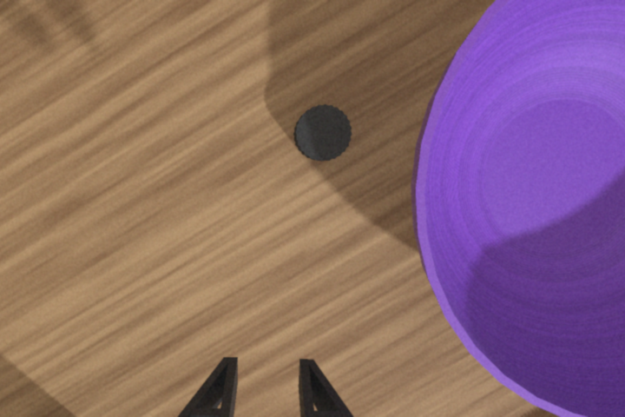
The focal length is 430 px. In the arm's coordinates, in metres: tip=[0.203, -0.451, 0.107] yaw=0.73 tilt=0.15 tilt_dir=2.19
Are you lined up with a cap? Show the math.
Cap: pixel (322, 133)
Going straight down, the gripper lands at: (267, 264)
Error right in the image ≈ 0.022 m
Error up in the image ≈ 0.062 m
Image right, in the arm's axes = (cos(yaw), sin(yaw)) = (cos(0.73), sin(0.73)) = (0.745, 0.667)
Image up, in the arm's axes = (-sin(yaw), cos(yaw)) = (-0.667, 0.745)
Move = error right × image right + error up × image up = 0.022 × (0.745, 0.667) + 0.062 × (-0.667, 0.745) = (-0.025, 0.061) m
Target = tip + move = (0.203, -0.451) + (-0.025, 0.061) = (0.178, -0.390) m
Distance to move = √((-0.025)² + 0.061²) = 0.066 m
Lined up (within 0.02 m)? 0.066 ≥ 0.02, so no
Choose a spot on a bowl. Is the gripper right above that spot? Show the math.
Bowl: pixel (540, 201)
Going straight down, the gripper lands at: (267, 264)
Error right in the image ≈ 0.127 m
Error up in the image ≈ 0.034 m
Image right, in the arm's axes = (cos(yaw), sin(yaw)) = (cos(0.73), sin(0.73)) = (0.745, 0.667)
Image up, in the arm's axes = (-sin(yaw), cos(yaw)) = (-0.667, 0.745)
Move = error right × image right + error up × image up = 0.127 × (0.745, 0.667) + 0.034 × (-0.667, 0.745) = (0.072, 0.110) m
Target = tip + move = (0.203, -0.451) + (0.072, 0.110) = (0.275, -0.341) m
Distance to move = √(0.072² + 0.110²) = 0.131 m
Lined up (within 0.02 m)? 0.131 ≥ 0.02, so no
